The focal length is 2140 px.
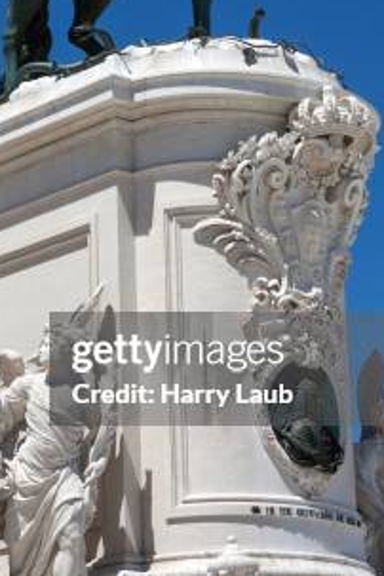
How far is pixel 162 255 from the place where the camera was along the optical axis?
16728 mm

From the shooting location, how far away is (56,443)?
52.9 ft

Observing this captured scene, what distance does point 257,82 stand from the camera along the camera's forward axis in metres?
16.9

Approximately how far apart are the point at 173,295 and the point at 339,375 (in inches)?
59.2

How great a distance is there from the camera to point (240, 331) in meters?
16.6

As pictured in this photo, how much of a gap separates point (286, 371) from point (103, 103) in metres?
2.57

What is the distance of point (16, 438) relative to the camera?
1679cm

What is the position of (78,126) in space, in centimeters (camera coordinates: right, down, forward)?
(-91, -130, 1727)

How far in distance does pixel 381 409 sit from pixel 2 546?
353 cm

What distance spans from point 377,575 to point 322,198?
10.2 feet

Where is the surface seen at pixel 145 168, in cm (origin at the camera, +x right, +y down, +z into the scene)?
(-37, -95, 1706)

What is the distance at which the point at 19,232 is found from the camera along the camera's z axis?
1783 cm

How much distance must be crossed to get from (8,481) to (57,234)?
7.26ft

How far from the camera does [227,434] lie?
16.3 m

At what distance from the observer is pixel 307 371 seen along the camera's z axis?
16.7m

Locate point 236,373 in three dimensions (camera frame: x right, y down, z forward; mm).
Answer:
(341, 653, 16461)

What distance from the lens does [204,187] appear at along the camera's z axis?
55.1 ft

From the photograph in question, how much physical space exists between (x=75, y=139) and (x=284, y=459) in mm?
3160
